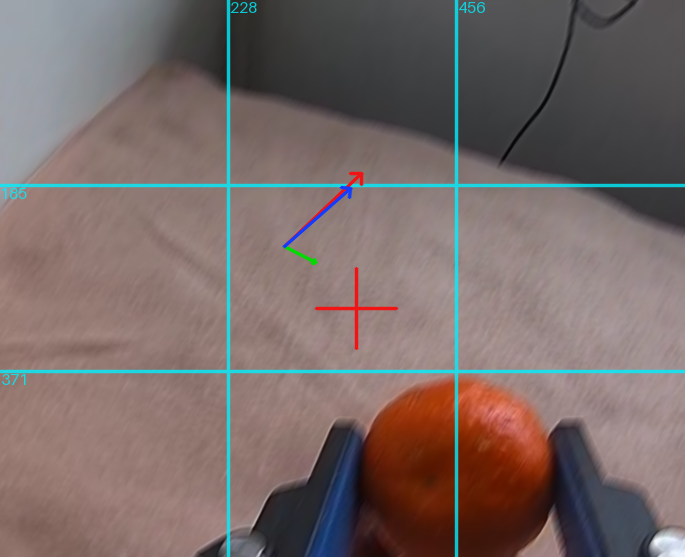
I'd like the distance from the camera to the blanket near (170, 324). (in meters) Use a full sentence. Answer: The picture puts the blanket near (170, 324) at a depth of 0.216 meters.
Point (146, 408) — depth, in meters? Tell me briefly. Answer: Looking through the camera, point (146, 408) is about 0.189 meters away.
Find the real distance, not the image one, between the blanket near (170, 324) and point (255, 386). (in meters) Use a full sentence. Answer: The vector from the blanket near (170, 324) to point (255, 386) has a length of 0.043 meters.
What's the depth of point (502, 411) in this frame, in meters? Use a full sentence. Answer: From where the picture was taken, point (502, 411) is about 0.105 meters away.
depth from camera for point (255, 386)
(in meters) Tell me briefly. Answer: Along the camera's viewing axis, point (255, 386) is 0.205 meters out.
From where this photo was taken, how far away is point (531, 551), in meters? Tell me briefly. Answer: The depth of point (531, 551) is 0.174 meters.
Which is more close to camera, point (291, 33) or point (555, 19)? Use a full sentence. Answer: Measured from the camera, the closer of point (291, 33) and point (555, 19) is point (555, 19).
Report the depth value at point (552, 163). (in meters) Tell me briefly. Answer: Point (552, 163) has a depth from the camera of 0.474 meters.
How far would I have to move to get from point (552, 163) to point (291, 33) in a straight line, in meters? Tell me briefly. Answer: The distance separating point (552, 163) and point (291, 33) is roughly 0.254 meters.
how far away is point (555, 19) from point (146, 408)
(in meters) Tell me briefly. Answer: The Euclidean distance from point (146, 408) to point (555, 19) measures 0.397 meters.
